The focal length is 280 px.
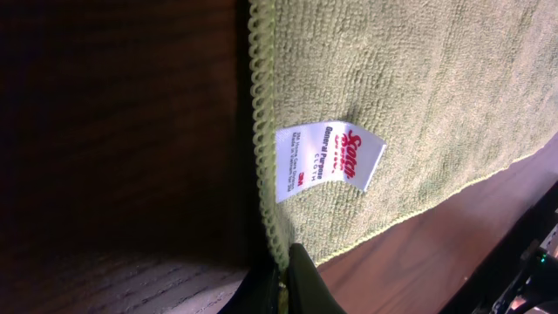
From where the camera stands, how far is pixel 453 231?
0.694ft

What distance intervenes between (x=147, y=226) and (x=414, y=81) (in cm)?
9.8

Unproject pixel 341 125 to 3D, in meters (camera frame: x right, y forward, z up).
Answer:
(0.019, 0.087, 0.010)

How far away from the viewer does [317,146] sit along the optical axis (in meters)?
0.085

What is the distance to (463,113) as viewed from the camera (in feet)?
0.439

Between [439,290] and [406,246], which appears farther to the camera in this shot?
[439,290]

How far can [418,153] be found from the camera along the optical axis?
0.405ft

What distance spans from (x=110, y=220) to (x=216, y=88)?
37 mm

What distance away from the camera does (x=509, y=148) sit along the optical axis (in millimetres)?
187

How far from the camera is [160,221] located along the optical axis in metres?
0.069

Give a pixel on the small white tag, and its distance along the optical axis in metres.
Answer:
(327, 161), 0.090 metres

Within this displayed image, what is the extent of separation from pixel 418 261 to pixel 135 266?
0.183 m

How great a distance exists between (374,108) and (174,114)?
64 millimetres

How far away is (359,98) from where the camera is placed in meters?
0.089

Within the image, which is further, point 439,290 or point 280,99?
point 439,290

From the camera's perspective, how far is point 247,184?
0.079 m

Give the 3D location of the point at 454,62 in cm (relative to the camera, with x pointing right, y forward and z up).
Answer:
(7.0, 11.3, 3.8)

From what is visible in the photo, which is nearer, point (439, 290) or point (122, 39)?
point (122, 39)
